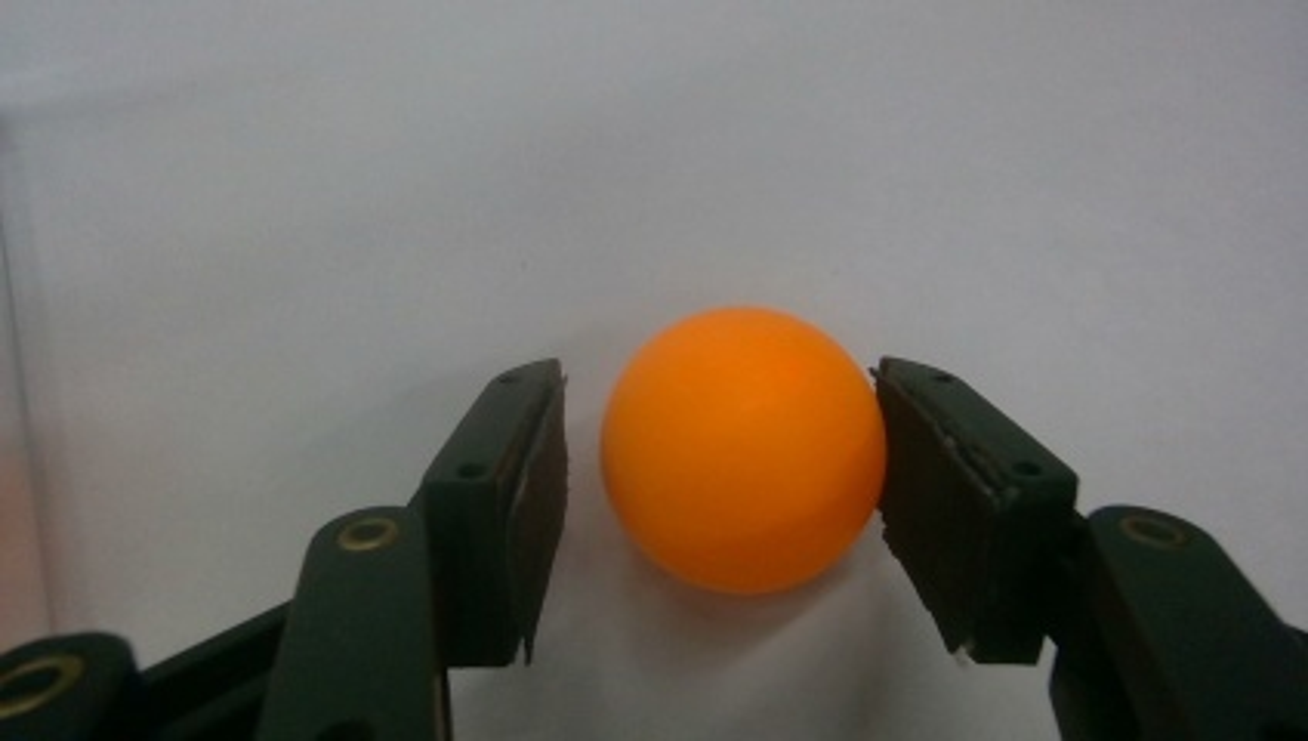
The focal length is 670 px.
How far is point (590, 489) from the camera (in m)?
0.11
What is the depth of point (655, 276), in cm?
13.3
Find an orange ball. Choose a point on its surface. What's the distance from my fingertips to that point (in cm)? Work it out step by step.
Where the fingertips would meet: at (711, 415), depth ≈ 11.4 cm
Orange ball: at (741, 449), depth ≈ 7.3 cm
Forward = object depth - fingertip depth = 7.3 - 11.4 = -4.1 cm
Right of the fingertips ≈ 0.0 cm
Down from the fingertips ≈ 0.1 cm
Distance = √(forward² + right² + down²) = √((-4.1)² + 0.0² + 0.1²) = 4.1 cm
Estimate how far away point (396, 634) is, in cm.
5.4
